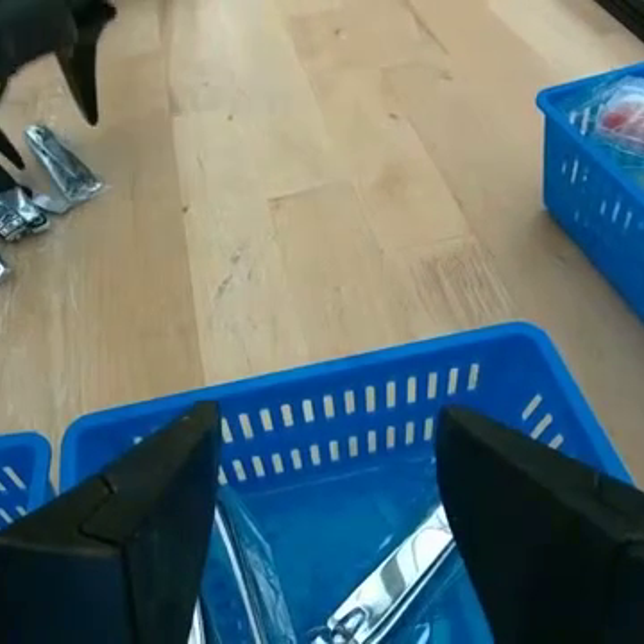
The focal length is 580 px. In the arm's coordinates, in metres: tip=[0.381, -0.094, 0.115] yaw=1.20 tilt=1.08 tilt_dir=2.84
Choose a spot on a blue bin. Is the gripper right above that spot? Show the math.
Blue bin: at (326, 423)
Where the gripper would land: (343, 595)
Gap right in the picture ≈ -0.001 m
Gap up in the picture ≈ 0.047 m
Picture right, in the arm's axes = (cos(yaw), sin(yaw)) = (cos(1.20), sin(1.20)) = (0.362, 0.932)
Picture up, in the arm's axes = (-sin(yaw), cos(yaw)) = (-0.932, 0.362)
Move = gap right · picture right + gap up · picture up = -0.001 · (0.362, 0.932) + 0.047 · (-0.932, 0.362) = (-0.044, 0.016) m
Target = tip + move = (0.381, -0.094) + (-0.044, 0.016) = (0.337, -0.078) m
Length of the move = √((-0.044)² + 0.016²) = 0.047 m
Lined up (within 0.02 m)? 0.047 ≥ 0.02, so no
